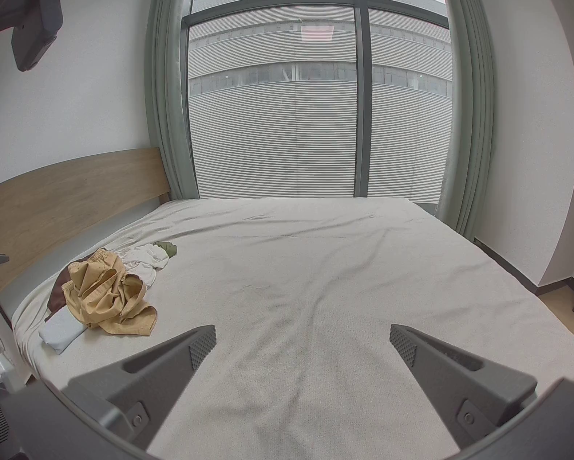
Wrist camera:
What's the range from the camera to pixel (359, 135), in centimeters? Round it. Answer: 126 cm
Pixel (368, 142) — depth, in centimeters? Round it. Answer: 121 cm
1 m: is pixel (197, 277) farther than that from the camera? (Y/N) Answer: N
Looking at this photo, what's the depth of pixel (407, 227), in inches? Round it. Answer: 31 in
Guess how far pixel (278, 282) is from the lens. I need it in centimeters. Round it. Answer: 52 cm
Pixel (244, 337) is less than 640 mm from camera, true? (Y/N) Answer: Y
